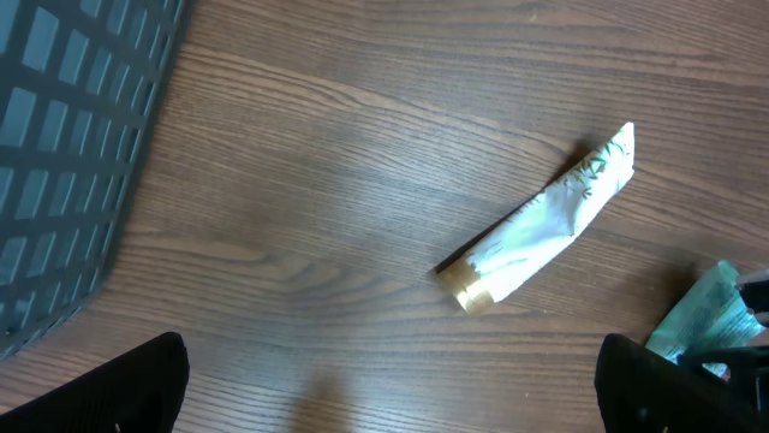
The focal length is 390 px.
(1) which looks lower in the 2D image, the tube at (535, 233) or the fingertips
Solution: the fingertips
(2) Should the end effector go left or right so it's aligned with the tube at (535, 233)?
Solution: right
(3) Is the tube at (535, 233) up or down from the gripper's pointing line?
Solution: down
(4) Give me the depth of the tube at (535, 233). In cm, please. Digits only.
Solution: 33.7
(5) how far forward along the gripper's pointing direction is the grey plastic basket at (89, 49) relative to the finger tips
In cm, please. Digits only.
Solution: 16.2
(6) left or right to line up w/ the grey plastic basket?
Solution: left
